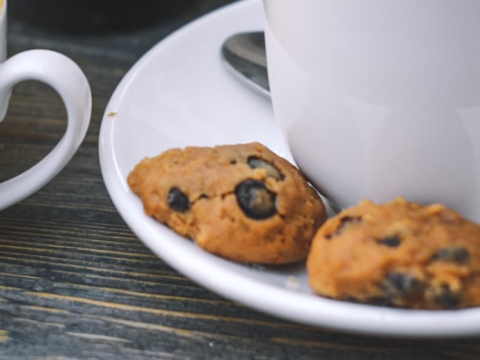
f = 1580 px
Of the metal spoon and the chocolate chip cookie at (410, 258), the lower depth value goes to the chocolate chip cookie.
